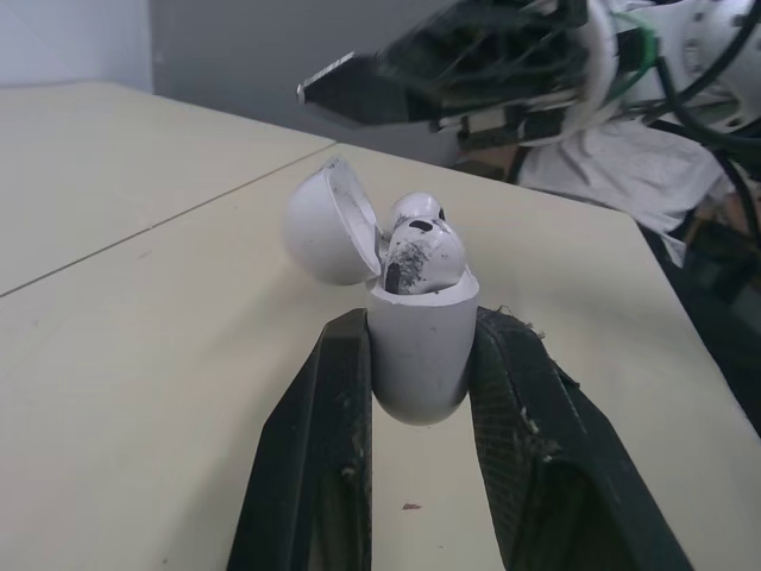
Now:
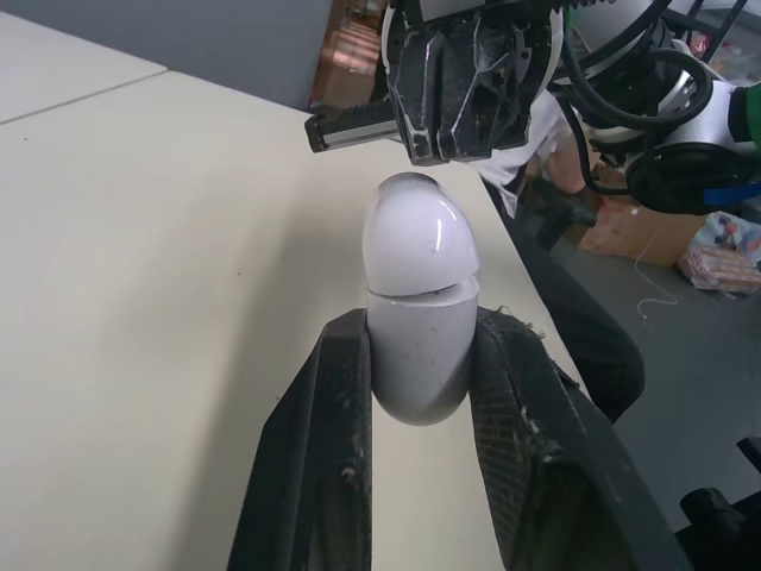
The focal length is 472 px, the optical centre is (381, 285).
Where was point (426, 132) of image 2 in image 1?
moved
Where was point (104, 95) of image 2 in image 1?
[284, 167]
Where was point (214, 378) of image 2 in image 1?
hidden
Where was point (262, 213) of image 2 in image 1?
hidden
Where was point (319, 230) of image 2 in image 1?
hidden
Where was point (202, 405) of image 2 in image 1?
hidden
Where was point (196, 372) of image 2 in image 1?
hidden
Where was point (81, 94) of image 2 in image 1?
[268, 168]
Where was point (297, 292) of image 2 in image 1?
hidden
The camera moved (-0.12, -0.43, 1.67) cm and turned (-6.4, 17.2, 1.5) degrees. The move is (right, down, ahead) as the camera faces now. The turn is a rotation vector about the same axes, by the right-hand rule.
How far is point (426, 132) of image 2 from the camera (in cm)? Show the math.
In image 1: it moved, so can't triangulate
Estimated depth ≈ 9.5 cm
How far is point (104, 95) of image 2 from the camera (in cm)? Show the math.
In image 1: (284, 167)
Lens distortion: small
Without the rotation = (284, 167) rotated by (6.4, -17.2, -1.5) degrees = (109, 95)
Shift in x = 109 - 104 = 5 px, too small to triangulate
Estimated depth ≈ 43.0 cm
